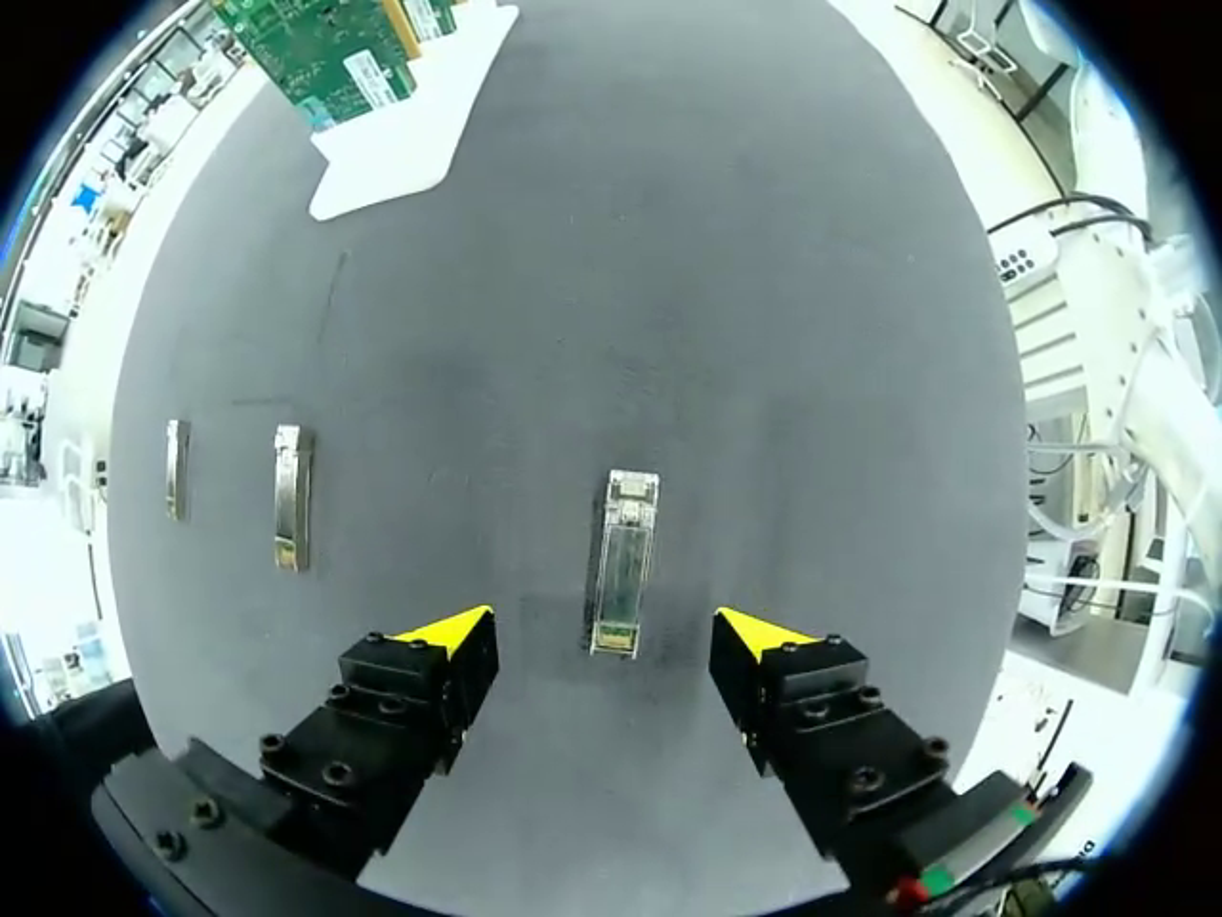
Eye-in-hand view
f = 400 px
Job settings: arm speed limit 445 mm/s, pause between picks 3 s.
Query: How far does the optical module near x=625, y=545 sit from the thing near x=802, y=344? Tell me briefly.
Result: Just about 9.2cm.
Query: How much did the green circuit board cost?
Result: Can't tell from the photo.
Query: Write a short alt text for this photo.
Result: Wrist view of a robot gripper over a grey work surface
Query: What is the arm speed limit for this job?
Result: The arm speed limit is 445 mm/s.
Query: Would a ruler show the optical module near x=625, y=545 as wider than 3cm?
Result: Nope.
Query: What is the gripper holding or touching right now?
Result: The gripper isn't holding or touching anything.
